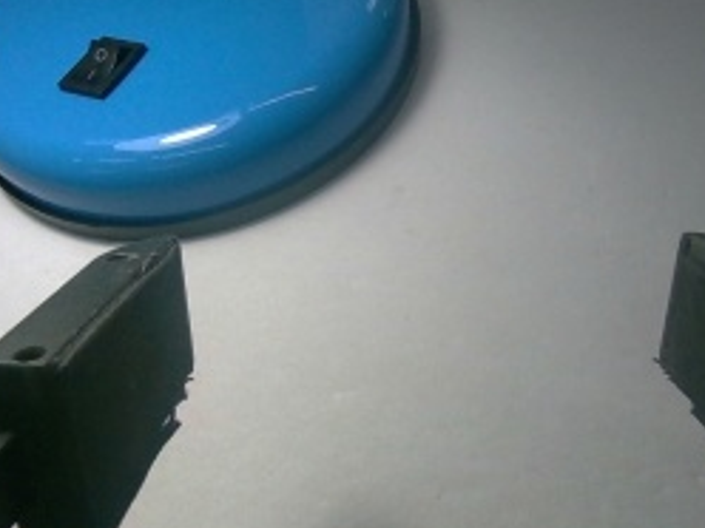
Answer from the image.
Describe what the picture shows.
Two dark gripper fingers reach over a plain pale surface, with a glossy, rounded blue object with a black switch on it at the upper left.
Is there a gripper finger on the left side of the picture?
Yes, there is.
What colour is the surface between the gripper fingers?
Light grey.
Compute the depth of the black rocker switch seen at x=100, y=66 in camera coordinates.
16.8 centimeters or so.
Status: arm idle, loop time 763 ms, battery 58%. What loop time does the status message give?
763 ms.
How much farther from the camera is the surface at x=49, y=239 than the surface at x=703, y=279?
Roughly 9.0 centimeters.
